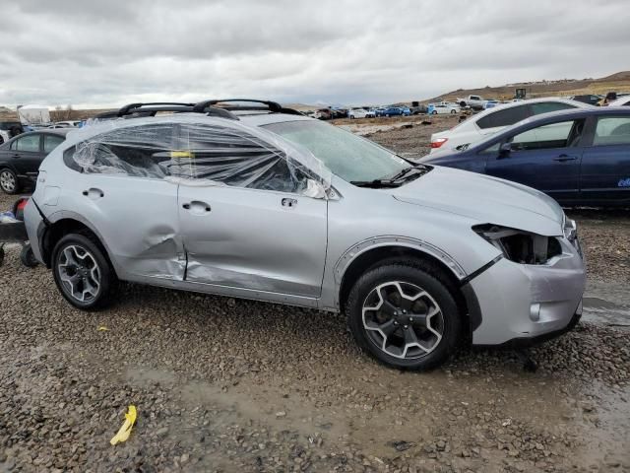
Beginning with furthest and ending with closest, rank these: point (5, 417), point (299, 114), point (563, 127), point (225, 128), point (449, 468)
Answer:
point (563, 127) > point (299, 114) > point (225, 128) > point (5, 417) > point (449, 468)

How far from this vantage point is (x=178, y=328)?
4.11m

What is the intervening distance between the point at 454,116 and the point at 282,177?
152 ft

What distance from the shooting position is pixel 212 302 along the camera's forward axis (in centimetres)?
457

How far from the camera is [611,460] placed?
2445mm

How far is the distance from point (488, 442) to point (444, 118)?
42.7 meters

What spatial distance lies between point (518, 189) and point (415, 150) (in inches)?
478

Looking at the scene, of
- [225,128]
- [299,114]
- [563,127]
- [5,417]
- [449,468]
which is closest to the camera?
[449,468]

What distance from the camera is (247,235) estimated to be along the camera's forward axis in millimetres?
3510

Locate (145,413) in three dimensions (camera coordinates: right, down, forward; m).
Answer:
(-1.00, 1.04, 3.01)

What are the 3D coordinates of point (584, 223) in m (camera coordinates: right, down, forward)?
(3.42, -0.17, 6.48)

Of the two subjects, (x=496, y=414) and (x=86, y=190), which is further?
(x=86, y=190)

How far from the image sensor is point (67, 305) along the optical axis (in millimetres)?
4648

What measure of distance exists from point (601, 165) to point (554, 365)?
12.7ft

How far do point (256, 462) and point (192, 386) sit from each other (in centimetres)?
88

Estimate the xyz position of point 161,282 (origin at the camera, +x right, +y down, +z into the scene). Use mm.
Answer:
(-1199, 359, 3998)

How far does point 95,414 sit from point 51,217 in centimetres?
202

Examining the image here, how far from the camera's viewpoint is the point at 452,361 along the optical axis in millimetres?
3424

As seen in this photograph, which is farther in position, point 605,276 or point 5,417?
point 605,276

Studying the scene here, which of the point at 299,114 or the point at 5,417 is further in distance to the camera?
the point at 299,114

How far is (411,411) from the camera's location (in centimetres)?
292

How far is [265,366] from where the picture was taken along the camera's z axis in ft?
11.4

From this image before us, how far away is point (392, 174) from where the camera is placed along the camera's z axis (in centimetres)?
391
